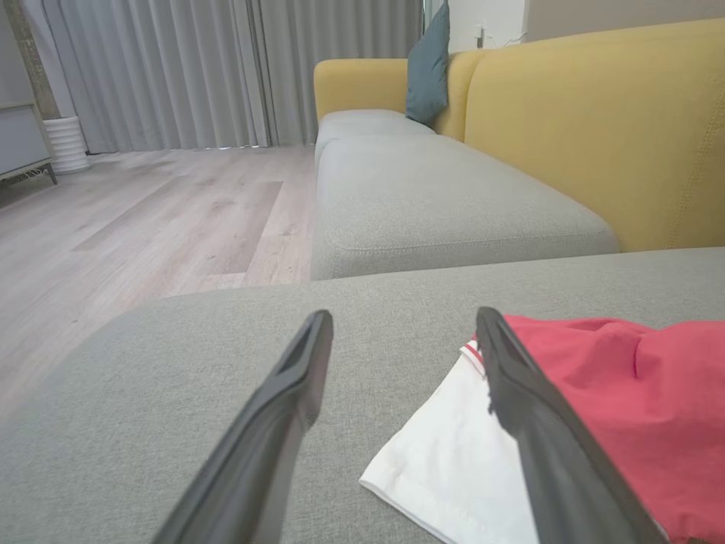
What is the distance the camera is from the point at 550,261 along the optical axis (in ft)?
1.434

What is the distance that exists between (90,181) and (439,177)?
2.672m

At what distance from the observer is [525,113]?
3.404 feet

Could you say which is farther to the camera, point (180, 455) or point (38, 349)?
point (38, 349)

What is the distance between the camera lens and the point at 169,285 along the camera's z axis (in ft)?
4.064

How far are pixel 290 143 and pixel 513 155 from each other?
2.894 m

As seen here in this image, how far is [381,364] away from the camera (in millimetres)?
288

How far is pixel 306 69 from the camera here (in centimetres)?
338.2

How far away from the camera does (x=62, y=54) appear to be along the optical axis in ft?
10.504

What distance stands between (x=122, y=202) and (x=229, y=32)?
1.945m

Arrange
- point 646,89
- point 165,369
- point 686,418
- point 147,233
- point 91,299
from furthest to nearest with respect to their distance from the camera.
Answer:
1. point 147,233
2. point 91,299
3. point 646,89
4. point 165,369
5. point 686,418

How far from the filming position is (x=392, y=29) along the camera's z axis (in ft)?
10.793

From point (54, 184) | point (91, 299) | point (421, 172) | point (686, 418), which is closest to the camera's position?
point (686, 418)

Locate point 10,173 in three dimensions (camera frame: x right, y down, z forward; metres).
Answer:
(-1.976, -0.555, 2.218)

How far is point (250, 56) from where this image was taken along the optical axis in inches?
128.67

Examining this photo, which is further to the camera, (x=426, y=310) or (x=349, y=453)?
(x=426, y=310)

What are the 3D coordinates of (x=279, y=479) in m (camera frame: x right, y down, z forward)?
(-0.015, 0.038, 0.067)

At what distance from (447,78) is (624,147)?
1214mm

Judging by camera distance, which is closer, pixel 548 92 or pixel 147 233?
pixel 548 92

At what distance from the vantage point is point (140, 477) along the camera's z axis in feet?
0.743

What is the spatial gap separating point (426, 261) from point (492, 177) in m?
0.373

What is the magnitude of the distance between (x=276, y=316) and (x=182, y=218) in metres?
1.655

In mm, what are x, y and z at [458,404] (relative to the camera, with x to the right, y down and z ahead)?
(66, 90, 242)
